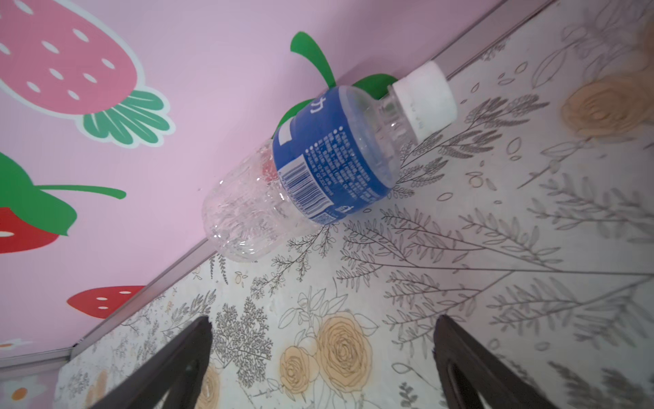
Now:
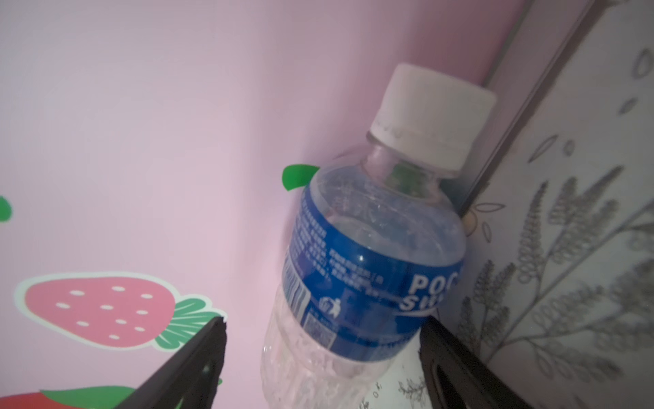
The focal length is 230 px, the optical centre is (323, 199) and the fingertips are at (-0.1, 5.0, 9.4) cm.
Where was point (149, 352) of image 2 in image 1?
[68, 130]
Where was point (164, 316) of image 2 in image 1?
[112, 97]
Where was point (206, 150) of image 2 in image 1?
out of view
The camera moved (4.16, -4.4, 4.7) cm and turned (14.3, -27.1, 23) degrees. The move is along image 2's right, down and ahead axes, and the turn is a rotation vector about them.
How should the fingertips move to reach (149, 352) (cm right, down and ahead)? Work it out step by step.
Match in image 1: (68, 130)
Lens distortion: small, but non-square pixels can throw off triangulation
Depth by eye ≈ 15.2 cm
Right of the camera ≈ -11.5 cm
Down from the camera ≈ 9.6 cm
Offset = (right, down, depth) - fingertips = (-11.5, 9.6, 15.2) - (-0.1, 5.0, 9.4) = (-11.4, 4.6, 5.8) cm
Between the fingers? no
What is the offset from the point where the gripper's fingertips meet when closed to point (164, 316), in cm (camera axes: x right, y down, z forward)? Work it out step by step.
Match in image 1: (112, 97)
Lens distortion: small, but non-square pixels can throw off triangulation
Depth by eye ≈ 13.8 cm
Right of the camera ≈ -9.6 cm
Down from the camera ≈ 6.6 cm
Offset = (right, down, depth) - fingertips = (-9.6, 6.6, 13.8) - (-0.1, 5.0, 9.4) = (-9.5, 1.6, 4.4) cm
Between the fingers? no
